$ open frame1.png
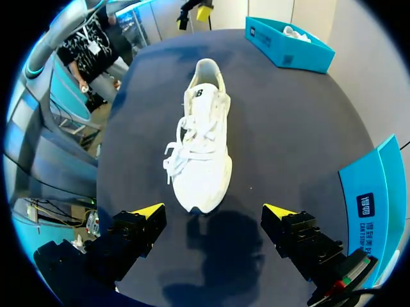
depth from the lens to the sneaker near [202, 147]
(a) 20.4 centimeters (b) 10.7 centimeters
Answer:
(a) 20.4 centimeters
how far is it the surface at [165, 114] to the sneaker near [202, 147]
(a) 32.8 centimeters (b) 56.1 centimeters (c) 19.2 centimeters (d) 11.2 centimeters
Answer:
(c) 19.2 centimeters
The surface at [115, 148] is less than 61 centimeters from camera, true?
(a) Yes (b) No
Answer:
(a) Yes
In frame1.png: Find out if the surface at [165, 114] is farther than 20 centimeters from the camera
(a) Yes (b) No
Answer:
(a) Yes
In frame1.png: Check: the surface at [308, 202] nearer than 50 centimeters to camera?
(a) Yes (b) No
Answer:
(a) Yes
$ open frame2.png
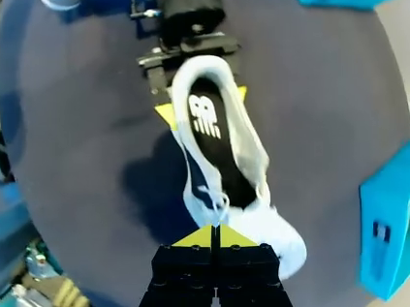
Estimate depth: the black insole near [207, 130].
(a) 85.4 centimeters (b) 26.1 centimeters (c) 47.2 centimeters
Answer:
(b) 26.1 centimeters
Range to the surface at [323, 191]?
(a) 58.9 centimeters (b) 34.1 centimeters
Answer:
(b) 34.1 centimeters
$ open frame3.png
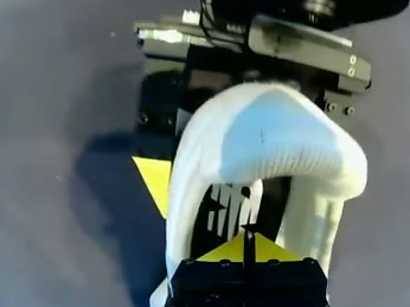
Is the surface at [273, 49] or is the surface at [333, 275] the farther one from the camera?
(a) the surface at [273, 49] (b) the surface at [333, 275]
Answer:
(b) the surface at [333, 275]
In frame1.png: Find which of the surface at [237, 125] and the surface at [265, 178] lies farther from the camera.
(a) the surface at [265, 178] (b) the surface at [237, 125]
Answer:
(b) the surface at [237, 125]
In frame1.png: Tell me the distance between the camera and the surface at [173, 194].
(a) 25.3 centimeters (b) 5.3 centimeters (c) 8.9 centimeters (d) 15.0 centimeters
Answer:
(a) 25.3 centimeters
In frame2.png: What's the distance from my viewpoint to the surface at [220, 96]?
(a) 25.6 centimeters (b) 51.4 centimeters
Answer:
(a) 25.6 centimeters
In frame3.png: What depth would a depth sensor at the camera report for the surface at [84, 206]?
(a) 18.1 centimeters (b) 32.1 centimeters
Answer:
(a) 18.1 centimeters
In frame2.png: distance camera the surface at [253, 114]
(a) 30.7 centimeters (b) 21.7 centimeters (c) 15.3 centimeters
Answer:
(a) 30.7 centimeters
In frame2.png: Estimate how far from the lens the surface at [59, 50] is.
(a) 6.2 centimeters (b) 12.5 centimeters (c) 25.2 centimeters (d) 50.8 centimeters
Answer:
(c) 25.2 centimeters
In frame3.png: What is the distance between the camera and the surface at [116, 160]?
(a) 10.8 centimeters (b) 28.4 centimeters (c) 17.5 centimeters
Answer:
(c) 17.5 centimeters
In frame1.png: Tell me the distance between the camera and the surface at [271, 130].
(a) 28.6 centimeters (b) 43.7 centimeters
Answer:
(a) 28.6 centimeters
